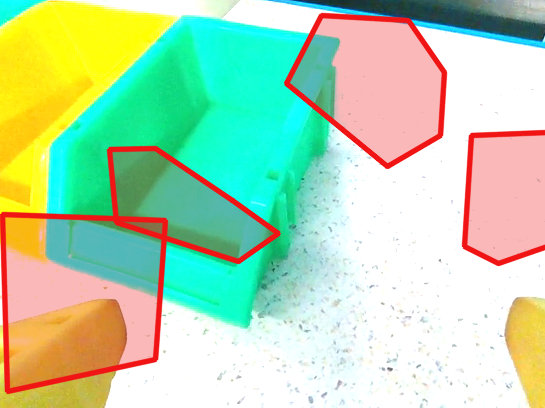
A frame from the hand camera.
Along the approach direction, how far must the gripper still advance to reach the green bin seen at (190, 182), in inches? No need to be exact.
7 inches

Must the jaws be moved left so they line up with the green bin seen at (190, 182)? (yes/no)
yes

